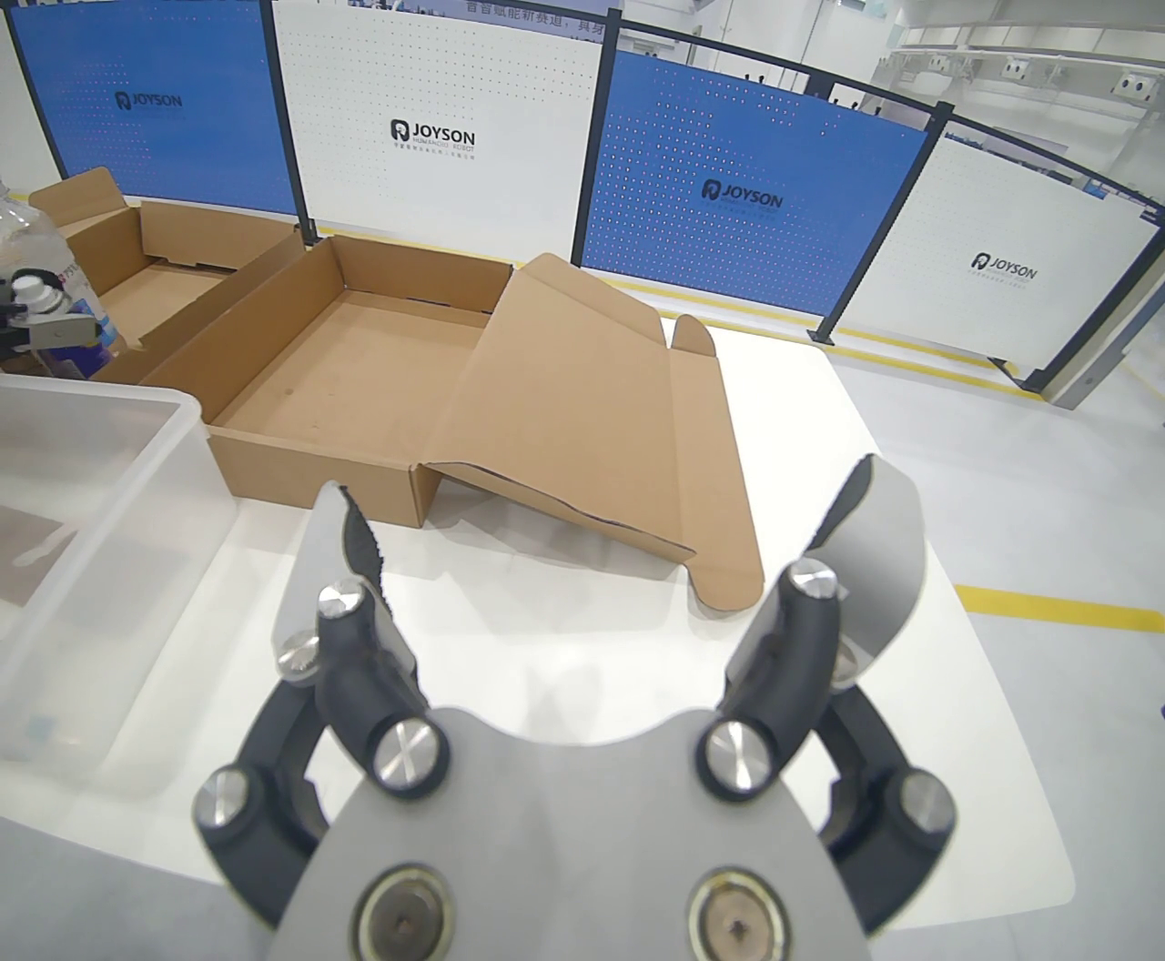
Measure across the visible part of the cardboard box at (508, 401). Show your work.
Real span ≈ 48.0 cm
Endpoints: (204, 330), (738, 456)
Span in the image = √((738 - 204)² + (456 - 330)²) = 549 px
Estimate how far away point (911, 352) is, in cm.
250.5
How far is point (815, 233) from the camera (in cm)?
214.1
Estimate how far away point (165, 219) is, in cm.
47.2
